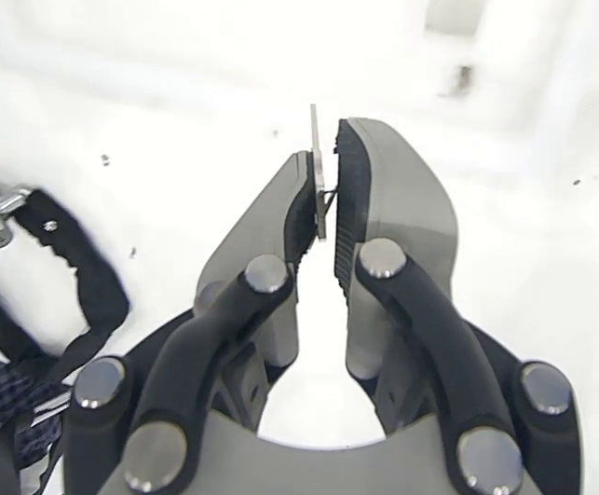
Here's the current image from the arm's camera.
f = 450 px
Point x=137, y=93 is more remote from the camera than point x=519, y=144 by 52 mm.
The range from the camera to point x=568, y=467 is 67 mm.
The z-distance from the camera to point x=17, y=406 is 789 mm.
From the lens, point x=480, y=391 is about 70 mm away.
Comparing how far point x=120, y=147 and point x=268, y=59 are from the camera, the nearer is point x=268, y=59.
